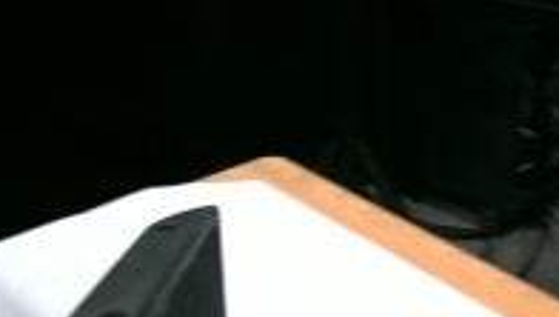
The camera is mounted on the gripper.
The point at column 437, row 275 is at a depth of 560 mm.
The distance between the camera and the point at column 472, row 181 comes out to 1796 mm.
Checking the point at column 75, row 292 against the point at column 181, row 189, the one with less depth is the point at column 75, row 292.
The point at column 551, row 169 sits 1904 mm from the camera.
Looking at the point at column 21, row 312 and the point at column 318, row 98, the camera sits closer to the point at column 21, row 312.
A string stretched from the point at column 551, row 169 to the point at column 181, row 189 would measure 1538 mm.
